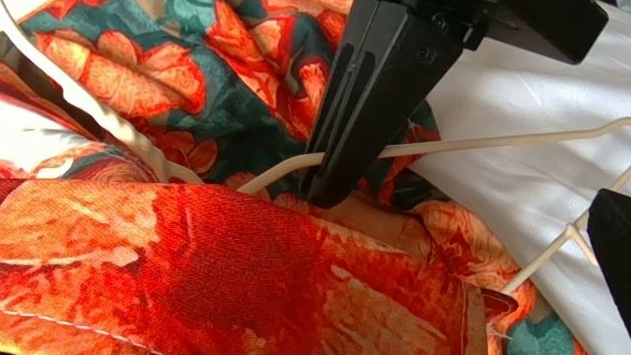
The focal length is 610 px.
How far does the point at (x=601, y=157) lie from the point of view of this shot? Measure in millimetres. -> 355 mm.
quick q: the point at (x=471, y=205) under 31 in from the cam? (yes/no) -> Yes.
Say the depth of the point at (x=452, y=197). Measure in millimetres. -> 326 mm.
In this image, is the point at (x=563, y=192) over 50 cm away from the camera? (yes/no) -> No.
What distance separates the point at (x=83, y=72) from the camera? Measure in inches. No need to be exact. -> 12 in.
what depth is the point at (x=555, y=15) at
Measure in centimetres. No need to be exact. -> 18 cm.
